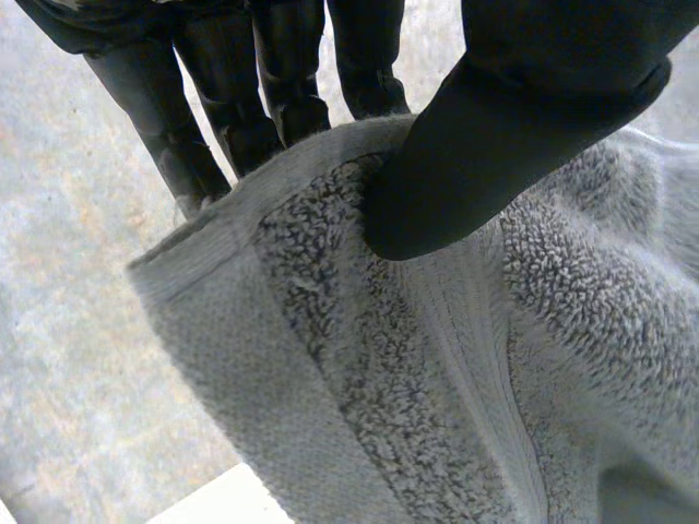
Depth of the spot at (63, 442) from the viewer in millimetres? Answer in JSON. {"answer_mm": 604}
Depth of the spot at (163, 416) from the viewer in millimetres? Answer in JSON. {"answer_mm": 646}
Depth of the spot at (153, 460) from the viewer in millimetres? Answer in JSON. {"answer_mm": 641}
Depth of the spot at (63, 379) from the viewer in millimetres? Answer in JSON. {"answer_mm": 603}
